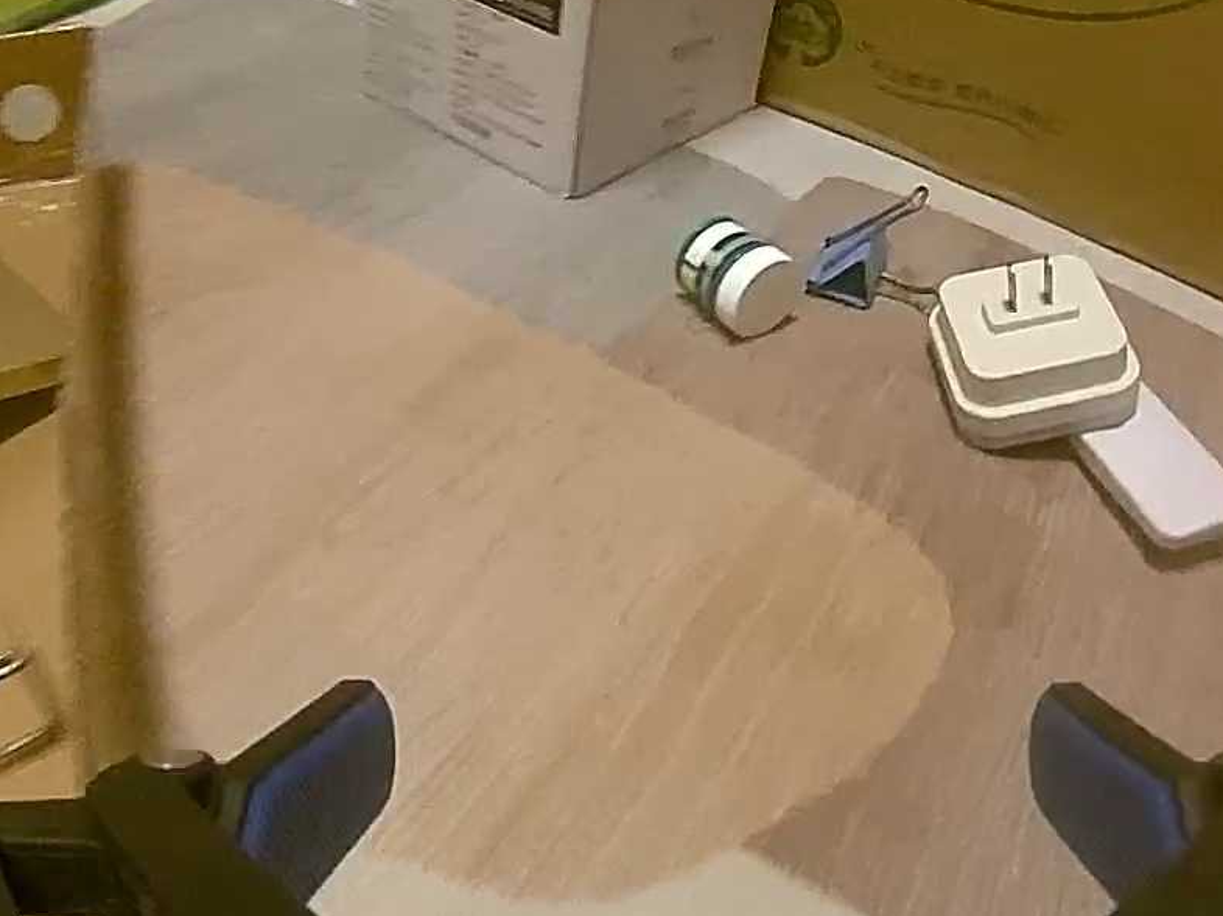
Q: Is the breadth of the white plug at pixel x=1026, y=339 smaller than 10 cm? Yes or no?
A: Yes.
